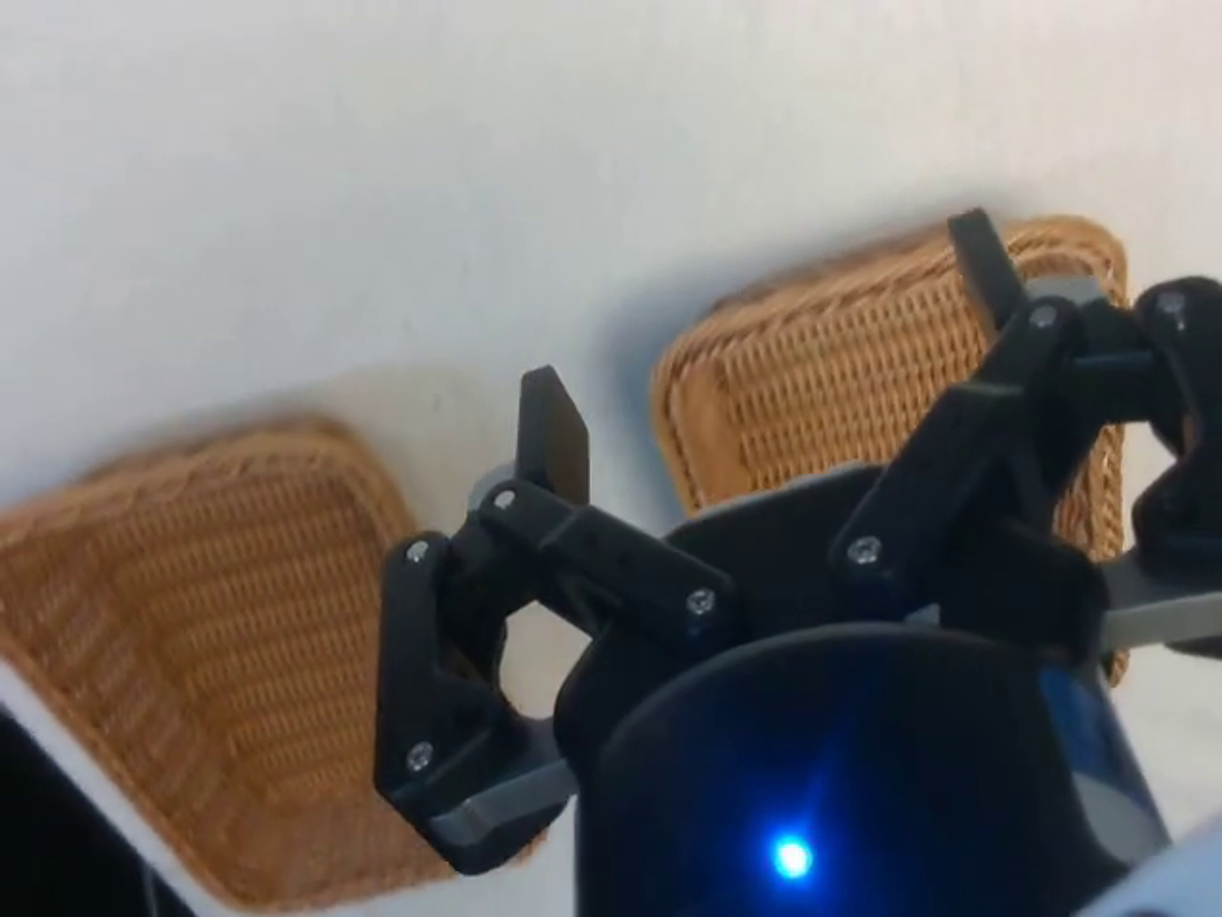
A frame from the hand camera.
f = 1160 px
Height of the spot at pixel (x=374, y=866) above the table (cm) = 5
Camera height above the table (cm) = 45
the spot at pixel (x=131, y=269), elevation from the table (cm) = 0
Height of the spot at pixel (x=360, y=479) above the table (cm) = 6
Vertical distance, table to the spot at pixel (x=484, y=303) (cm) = 0
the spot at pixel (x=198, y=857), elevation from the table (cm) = 6
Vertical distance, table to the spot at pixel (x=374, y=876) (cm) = 6
